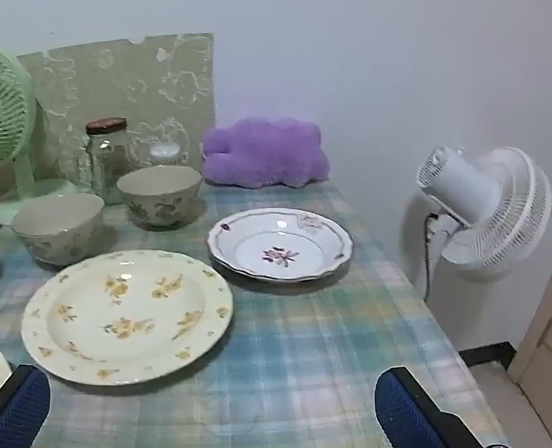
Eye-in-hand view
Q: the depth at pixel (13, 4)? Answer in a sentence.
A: Pixel (13, 4) appears at a camera distance of 55.1 centimetres.
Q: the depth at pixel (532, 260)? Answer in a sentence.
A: The camera is separated from pixel (532, 260) by 103.8 centimetres.
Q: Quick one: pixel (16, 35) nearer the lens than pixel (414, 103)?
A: yes
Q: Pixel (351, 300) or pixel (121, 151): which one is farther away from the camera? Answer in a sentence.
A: Given pixel (351, 300) and pixel (121, 151), the farther one from the lens is pixel (121, 151).
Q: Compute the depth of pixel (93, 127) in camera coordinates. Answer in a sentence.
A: From where the picture was taken, pixel (93, 127) is about 58.0 centimetres away.
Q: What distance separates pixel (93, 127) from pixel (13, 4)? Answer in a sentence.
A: The Euclidean distance from pixel (93, 127) to pixel (13, 4) measures 33.2 centimetres.
